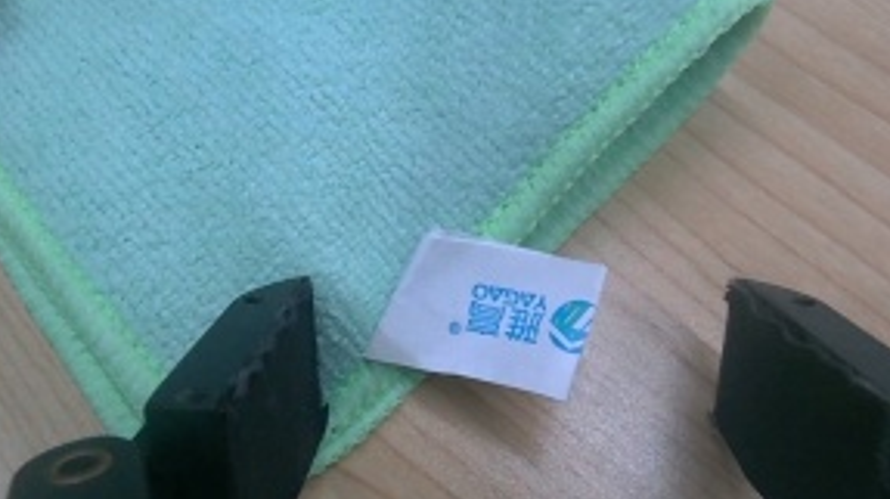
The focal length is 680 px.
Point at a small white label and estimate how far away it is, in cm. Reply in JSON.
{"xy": [488, 320], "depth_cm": 10.4}
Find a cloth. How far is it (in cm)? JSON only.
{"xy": [237, 97], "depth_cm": 12.6}
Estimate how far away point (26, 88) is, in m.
0.132
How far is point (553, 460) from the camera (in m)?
0.104
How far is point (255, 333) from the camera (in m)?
0.077
